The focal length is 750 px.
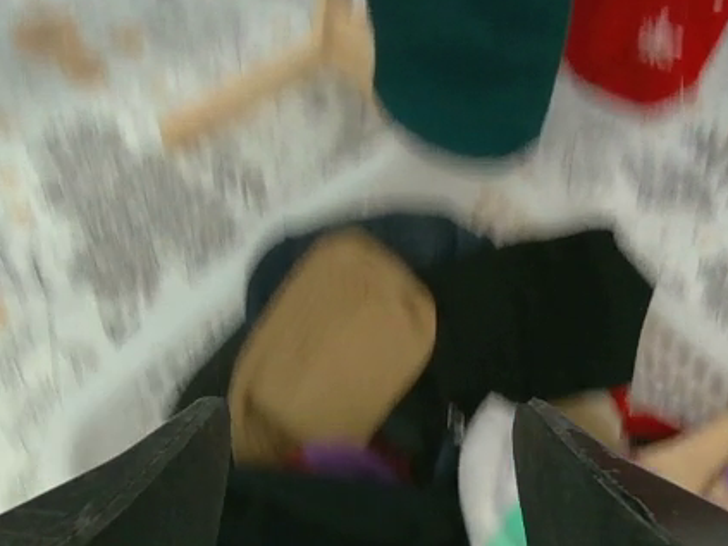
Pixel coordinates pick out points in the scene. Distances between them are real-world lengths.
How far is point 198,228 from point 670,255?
1.013 feet

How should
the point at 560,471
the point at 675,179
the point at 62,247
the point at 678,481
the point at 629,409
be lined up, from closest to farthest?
the point at 560,471
the point at 678,481
the point at 629,409
the point at 62,247
the point at 675,179

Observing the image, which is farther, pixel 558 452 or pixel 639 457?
pixel 639 457

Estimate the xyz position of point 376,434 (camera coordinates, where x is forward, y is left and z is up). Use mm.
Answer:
(336, -6, -74)

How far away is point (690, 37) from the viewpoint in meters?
0.367

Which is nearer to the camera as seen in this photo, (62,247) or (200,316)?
(200,316)

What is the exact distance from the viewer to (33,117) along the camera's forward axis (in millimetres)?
494

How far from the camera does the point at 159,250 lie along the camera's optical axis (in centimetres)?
45.6

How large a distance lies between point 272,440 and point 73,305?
0.528 ft

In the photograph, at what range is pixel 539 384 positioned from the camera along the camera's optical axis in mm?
340

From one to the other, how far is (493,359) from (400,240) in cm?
7.0

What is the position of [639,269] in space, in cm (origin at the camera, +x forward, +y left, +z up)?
(34.1, -12.7, 0.1)

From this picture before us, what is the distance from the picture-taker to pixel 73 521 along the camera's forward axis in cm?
8.2

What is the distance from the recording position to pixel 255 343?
343 millimetres

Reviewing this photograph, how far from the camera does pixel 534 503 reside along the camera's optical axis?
0.412 ft

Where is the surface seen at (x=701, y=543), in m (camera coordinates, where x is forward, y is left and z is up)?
(0.073, -0.034, -0.027)

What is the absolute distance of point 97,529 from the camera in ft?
0.262

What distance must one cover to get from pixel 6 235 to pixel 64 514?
0.410 m

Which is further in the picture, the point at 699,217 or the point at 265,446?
the point at 699,217

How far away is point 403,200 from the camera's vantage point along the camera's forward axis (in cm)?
38.3

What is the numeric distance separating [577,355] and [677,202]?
0.766 feet

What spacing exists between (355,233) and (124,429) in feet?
0.441

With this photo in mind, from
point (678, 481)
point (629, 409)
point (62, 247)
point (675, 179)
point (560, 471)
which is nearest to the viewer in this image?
point (560, 471)
